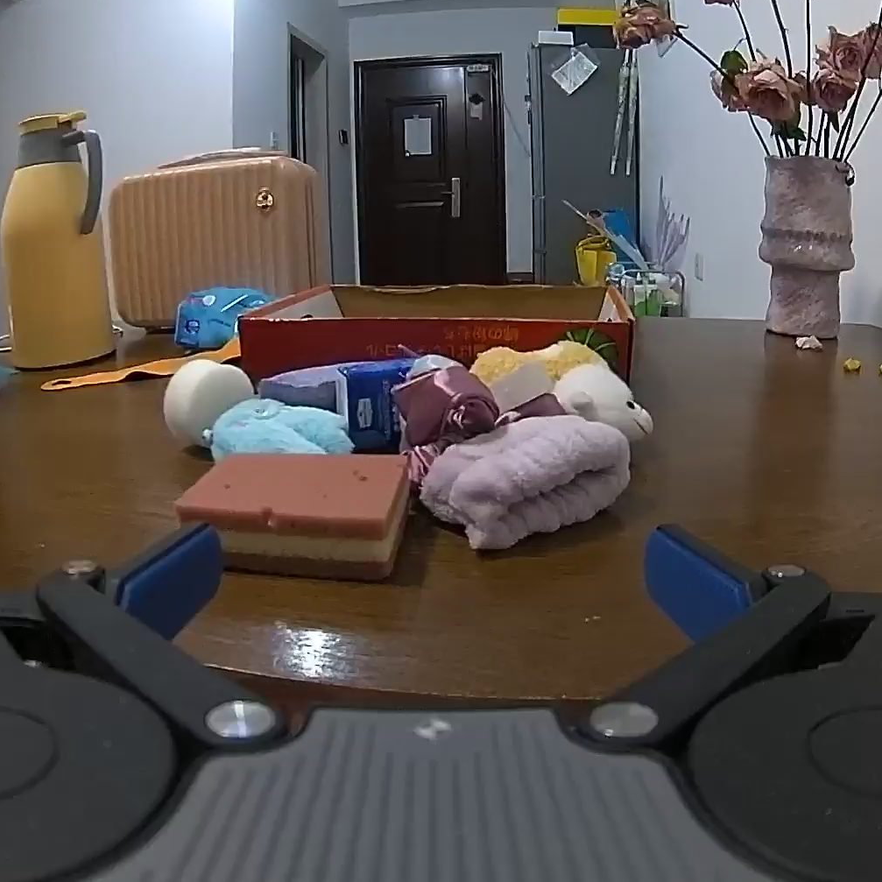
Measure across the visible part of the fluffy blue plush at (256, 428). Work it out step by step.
True size ≈ 8.5 cm
Endpoints: (209, 431), (344, 423)
Size in the image = √((344 − 209)² + (431 − 423)²) = 135 px
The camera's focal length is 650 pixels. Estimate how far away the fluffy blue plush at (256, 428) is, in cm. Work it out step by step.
Distance = focal length × true size / size in the image = 650 × 8.5 / 135 = 40.9 cm
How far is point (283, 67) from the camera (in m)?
3.503
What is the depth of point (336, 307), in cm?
75.5
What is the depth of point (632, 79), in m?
3.015
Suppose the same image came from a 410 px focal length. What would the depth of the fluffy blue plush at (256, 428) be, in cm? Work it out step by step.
Distance = focal length × true size / size in the image = 410 × 8.5 / 135 = 25.8 cm
